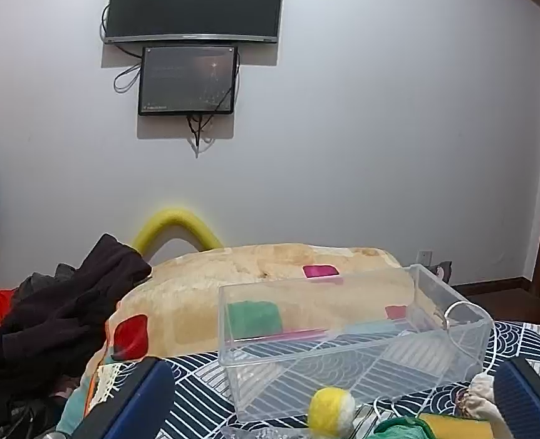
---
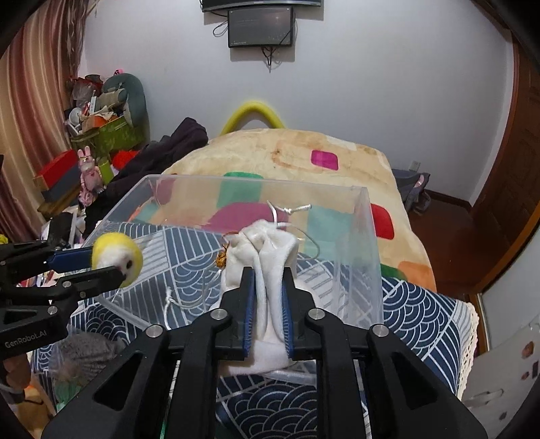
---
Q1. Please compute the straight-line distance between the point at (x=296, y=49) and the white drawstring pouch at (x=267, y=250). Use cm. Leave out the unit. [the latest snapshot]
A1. 136.3

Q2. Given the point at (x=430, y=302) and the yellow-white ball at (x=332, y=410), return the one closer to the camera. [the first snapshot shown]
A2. yellow-white ball at (x=332, y=410)

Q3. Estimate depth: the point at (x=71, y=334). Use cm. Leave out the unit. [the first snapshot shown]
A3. 70.6

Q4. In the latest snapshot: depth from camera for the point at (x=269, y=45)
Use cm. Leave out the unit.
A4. 89.1

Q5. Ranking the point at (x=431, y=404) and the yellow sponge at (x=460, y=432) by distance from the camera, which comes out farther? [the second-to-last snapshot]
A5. point at (x=431, y=404)

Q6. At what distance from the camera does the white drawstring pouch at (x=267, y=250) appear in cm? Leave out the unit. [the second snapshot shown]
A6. 11.9

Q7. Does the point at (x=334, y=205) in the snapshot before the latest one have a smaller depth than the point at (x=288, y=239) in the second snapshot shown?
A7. no

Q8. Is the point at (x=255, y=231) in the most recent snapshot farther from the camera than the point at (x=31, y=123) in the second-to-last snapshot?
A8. no

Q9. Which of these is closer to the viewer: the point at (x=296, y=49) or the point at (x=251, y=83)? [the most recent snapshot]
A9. point at (x=296, y=49)

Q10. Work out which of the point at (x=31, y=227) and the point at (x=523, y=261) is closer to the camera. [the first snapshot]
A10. point at (x=31, y=227)

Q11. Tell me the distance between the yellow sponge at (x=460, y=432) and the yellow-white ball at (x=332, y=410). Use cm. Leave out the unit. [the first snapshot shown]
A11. 10.6

